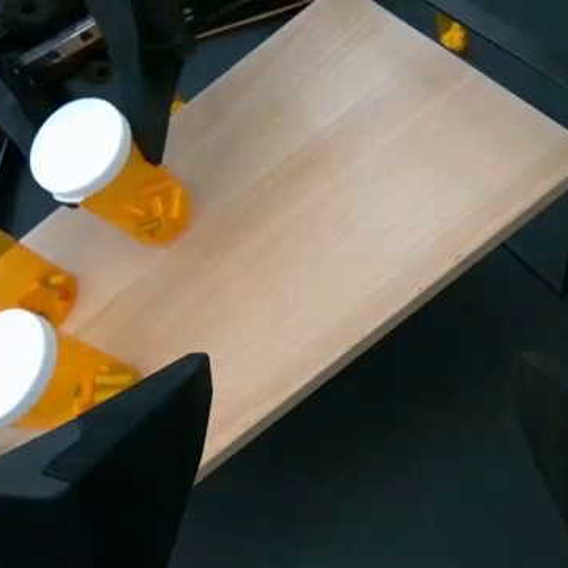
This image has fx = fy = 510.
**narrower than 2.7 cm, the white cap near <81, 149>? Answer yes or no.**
No

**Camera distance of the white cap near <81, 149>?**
20.6 cm

